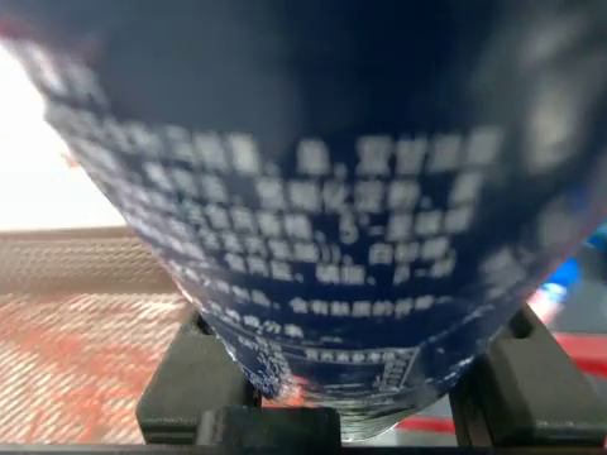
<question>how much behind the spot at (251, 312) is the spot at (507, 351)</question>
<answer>25 millimeters.</answer>
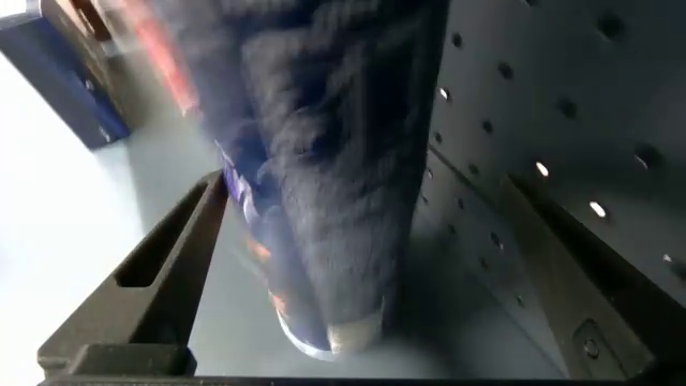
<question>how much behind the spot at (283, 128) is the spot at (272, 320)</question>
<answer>114 millimeters.</answer>
